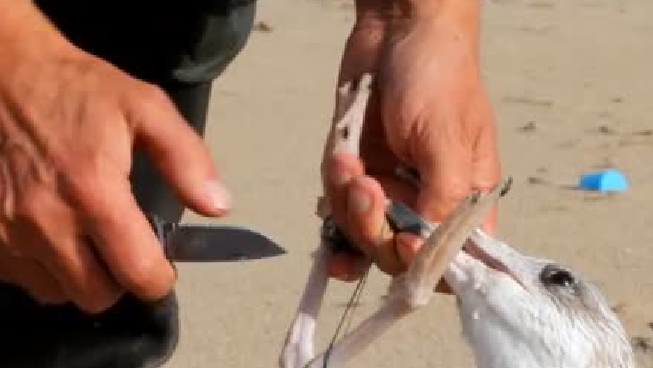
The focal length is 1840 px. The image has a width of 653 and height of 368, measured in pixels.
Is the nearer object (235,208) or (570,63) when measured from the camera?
(235,208)

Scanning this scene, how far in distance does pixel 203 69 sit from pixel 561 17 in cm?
601

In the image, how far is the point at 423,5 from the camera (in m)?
2.82

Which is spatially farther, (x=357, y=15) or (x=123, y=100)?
(x=357, y=15)

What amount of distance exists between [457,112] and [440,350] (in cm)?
205

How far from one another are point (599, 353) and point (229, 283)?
250 cm

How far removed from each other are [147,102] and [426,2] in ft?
2.51

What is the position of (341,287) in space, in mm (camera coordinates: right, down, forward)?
(41, 283, 5015)

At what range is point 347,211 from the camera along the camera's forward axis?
2535 millimetres

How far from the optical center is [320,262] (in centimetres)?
263

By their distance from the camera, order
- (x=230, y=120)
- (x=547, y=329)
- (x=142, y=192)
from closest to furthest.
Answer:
1. (x=547, y=329)
2. (x=142, y=192)
3. (x=230, y=120)

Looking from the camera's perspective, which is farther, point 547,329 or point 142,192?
point 142,192

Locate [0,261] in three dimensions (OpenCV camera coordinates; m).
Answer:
(-0.40, 0.09, 2.25)

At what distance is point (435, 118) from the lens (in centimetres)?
267

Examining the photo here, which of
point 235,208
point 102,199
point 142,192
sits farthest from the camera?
point 235,208

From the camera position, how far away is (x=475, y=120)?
2.73 m

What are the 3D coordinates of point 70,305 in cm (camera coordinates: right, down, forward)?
(-44, 21, 320)

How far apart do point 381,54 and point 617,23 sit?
6.39 m

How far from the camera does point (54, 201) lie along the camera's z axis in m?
2.14

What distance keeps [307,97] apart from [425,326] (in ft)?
8.71

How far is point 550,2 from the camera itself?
945 cm

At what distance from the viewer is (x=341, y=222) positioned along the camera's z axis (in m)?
2.59

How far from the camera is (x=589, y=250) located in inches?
215
